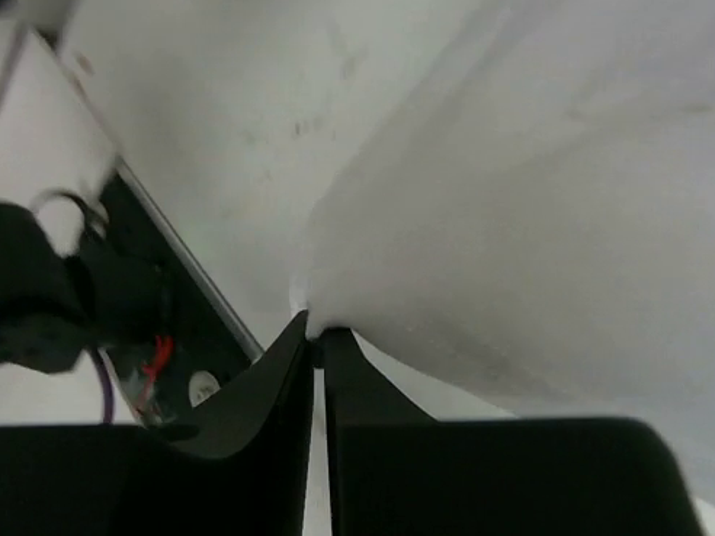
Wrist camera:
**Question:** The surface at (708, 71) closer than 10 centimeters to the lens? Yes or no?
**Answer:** No.

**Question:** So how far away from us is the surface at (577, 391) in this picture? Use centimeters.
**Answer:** The depth is 24.7 centimeters.

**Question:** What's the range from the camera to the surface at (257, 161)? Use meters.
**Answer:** Roughly 0.358 meters from the viewpoint.

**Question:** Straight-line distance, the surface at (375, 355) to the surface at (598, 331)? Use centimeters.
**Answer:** About 11.3 centimeters, straight-line.

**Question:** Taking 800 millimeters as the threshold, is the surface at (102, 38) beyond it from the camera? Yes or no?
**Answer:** No.

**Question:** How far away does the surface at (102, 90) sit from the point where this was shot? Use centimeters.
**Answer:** About 46.2 centimeters.

